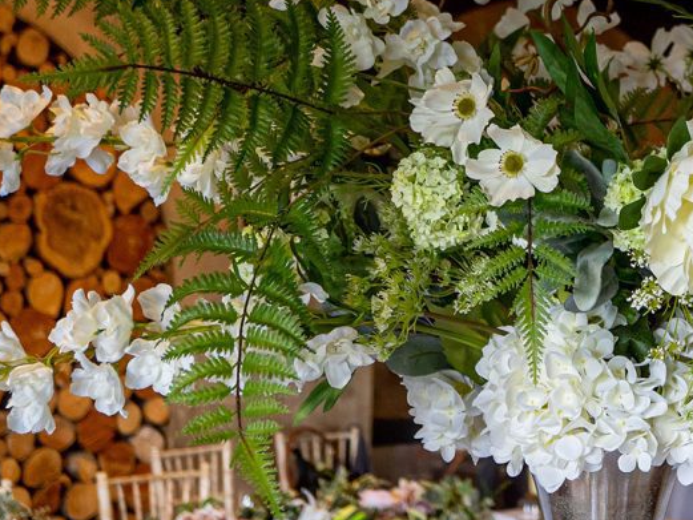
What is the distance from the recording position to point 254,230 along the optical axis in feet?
2.71

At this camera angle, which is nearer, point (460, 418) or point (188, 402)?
point (188, 402)

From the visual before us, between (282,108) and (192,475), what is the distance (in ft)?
12.0

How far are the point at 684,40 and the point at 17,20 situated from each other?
4431 millimetres

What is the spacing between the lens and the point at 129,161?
0.92 m

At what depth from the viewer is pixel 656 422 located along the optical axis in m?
0.87

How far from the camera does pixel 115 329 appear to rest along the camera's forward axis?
844 millimetres

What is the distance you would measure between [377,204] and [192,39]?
0.19 m

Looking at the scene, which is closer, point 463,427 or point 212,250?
point 212,250

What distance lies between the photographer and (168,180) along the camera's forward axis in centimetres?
90

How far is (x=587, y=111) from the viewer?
0.81 meters

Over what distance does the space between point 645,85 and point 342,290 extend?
1.16 feet

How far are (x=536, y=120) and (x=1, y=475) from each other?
4509 millimetres

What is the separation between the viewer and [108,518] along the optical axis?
4148 millimetres

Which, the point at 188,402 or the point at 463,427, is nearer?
the point at 188,402

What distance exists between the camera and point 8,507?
2296mm

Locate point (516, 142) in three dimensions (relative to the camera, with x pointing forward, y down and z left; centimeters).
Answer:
(77, -7, -10)

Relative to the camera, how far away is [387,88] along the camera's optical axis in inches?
35.1

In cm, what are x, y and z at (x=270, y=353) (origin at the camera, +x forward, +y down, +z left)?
(81, 6, 5)

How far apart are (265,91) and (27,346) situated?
4381 millimetres

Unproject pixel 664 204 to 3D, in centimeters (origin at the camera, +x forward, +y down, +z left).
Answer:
(73, -3, -18)
